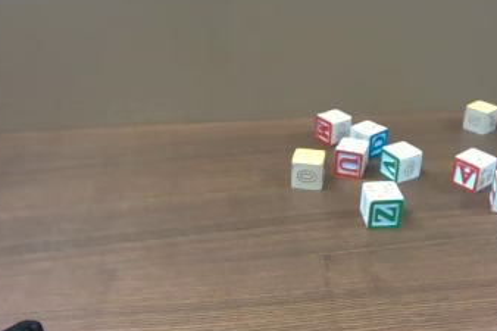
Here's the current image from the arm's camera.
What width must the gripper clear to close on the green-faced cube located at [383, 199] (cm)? 3.6 cm.
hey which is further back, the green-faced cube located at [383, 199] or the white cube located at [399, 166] The white cube.
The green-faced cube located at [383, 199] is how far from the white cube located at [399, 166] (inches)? 3.2 in.
